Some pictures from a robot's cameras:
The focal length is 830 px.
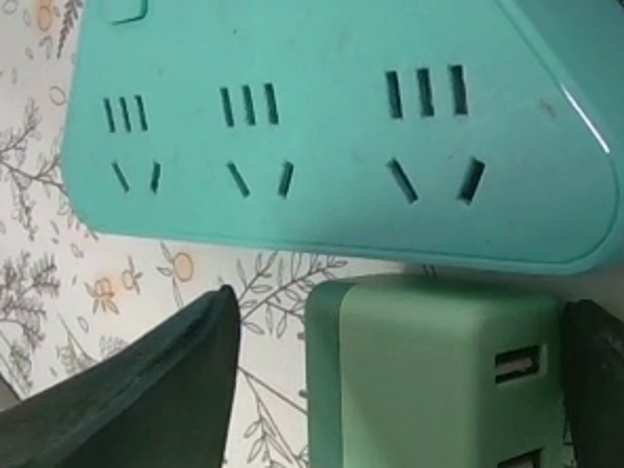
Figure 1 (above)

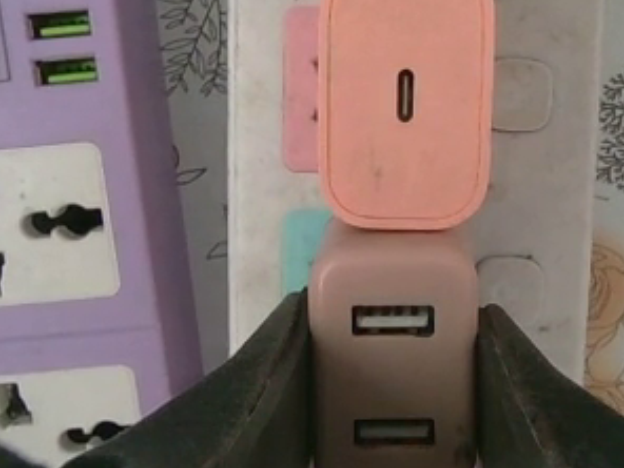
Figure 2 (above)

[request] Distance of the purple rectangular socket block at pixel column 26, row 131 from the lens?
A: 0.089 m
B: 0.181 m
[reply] B: 0.181 m
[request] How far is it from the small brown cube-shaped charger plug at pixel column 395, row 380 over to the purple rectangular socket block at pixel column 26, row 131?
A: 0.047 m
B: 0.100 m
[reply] B: 0.100 m
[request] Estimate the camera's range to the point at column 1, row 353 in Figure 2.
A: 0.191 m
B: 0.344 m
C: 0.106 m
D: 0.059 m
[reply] A: 0.191 m
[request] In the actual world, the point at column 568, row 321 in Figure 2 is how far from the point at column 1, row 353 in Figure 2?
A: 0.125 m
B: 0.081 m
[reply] A: 0.125 m
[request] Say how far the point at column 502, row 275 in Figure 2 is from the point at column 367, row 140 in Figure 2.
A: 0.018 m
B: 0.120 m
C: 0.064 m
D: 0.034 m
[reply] C: 0.064 m
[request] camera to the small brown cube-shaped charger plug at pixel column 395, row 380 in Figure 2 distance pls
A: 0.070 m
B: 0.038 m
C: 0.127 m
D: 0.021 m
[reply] C: 0.127 m
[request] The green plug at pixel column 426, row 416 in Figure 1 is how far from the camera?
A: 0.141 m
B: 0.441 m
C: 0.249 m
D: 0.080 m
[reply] A: 0.141 m
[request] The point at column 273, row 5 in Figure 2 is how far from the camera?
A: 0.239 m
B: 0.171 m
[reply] B: 0.171 m
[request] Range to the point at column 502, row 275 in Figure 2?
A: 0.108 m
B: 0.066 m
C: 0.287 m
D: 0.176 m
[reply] D: 0.176 m
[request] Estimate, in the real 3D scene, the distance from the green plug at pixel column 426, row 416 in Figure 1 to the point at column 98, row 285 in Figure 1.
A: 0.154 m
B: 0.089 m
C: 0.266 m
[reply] A: 0.154 m
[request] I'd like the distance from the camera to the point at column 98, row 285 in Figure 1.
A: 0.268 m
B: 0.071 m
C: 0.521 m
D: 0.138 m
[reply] A: 0.268 m
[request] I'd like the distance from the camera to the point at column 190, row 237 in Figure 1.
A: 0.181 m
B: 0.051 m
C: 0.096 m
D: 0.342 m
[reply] A: 0.181 m
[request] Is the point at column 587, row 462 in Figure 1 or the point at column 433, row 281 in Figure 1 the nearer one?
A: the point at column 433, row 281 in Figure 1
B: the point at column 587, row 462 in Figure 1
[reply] B: the point at column 587, row 462 in Figure 1
